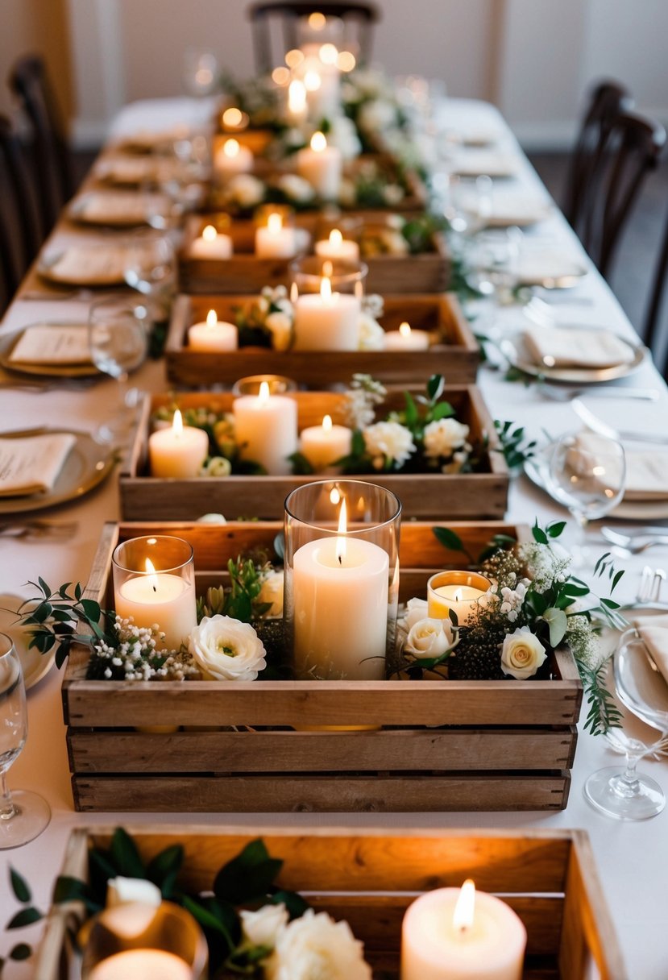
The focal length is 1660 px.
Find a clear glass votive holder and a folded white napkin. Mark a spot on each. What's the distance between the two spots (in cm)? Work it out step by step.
Clear glass votive holder: at (340, 579), depth: about 135.6 cm
Folded white napkin: at (577, 348), depth: about 216.4 cm
Gap in the image plane: about 40.5 cm
Depth gap = 216.4 - 135.6 = 80.8 cm
Total distance = sqrt(gap in the image plane^2 + depth gap^2) = sqrt(40.5^2 + 80.8^2) = 90.4 cm
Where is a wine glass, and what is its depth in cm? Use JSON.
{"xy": [118, 354], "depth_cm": 192.9}
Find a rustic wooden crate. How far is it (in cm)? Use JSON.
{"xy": [317, 765], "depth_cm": 134.6}
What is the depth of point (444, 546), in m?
1.544
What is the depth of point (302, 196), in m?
2.681
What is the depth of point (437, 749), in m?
1.343
